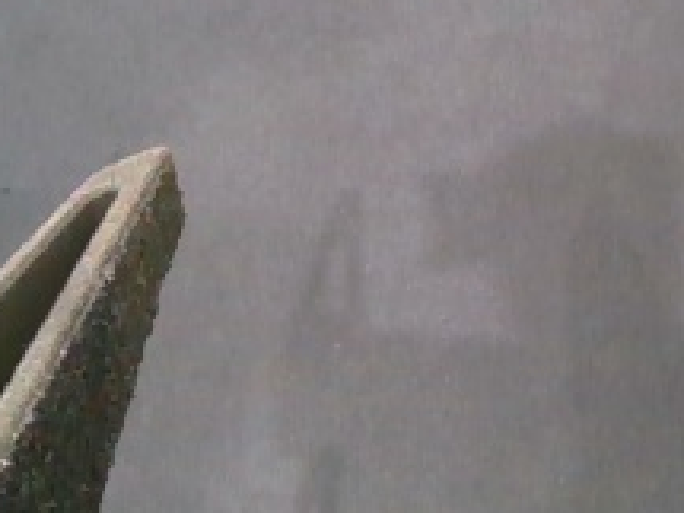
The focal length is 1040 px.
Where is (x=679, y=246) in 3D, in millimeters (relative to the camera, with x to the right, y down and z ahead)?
(79, -2, 235)

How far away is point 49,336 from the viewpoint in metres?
0.097

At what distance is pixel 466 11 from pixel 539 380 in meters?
0.100

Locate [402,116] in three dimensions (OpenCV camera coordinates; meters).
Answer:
(0.016, -0.035, 0.258)

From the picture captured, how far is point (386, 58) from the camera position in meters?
0.265

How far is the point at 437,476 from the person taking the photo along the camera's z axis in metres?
0.225

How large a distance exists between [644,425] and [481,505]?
0.040m

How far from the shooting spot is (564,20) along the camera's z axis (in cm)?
26.1

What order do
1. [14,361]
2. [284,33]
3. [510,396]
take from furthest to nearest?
[284,33] → [510,396] → [14,361]

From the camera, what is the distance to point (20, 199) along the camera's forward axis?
0.265 m

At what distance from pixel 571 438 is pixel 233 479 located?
74mm

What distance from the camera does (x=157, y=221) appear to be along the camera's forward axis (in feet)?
0.402

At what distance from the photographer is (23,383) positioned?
0.092 metres

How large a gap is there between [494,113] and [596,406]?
0.253 ft

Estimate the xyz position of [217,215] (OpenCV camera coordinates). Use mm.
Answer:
(-29, -10, 256)

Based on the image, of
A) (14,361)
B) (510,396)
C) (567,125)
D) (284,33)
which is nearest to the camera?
(14,361)

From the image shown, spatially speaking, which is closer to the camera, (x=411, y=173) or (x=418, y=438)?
(x=418, y=438)

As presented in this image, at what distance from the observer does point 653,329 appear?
0.751ft

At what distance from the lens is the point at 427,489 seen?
0.224m

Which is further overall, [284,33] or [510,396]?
[284,33]

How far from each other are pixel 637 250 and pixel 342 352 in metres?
0.073

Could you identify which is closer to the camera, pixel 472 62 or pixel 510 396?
pixel 510 396
